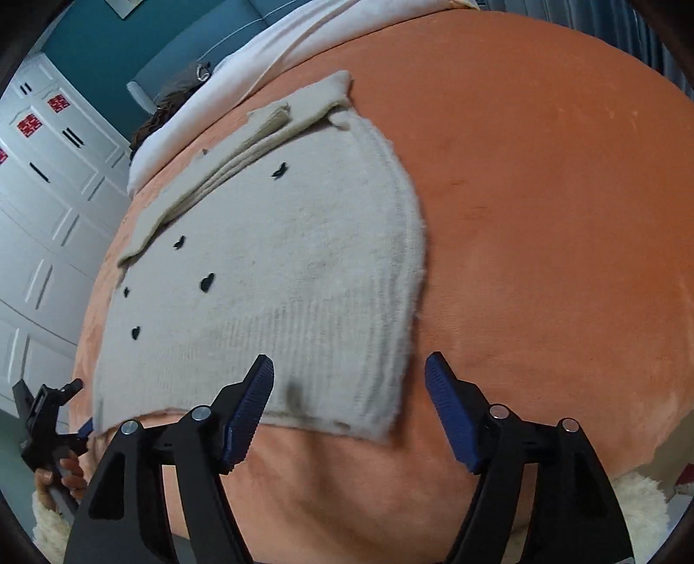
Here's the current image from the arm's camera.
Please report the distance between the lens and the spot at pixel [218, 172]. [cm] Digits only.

28.9

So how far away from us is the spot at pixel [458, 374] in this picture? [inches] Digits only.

4.2

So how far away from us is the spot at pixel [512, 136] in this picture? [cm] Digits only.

15.0

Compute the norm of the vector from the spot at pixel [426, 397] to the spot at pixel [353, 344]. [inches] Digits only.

1.6

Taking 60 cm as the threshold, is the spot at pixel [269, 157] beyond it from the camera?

no

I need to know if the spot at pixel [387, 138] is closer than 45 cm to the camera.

yes

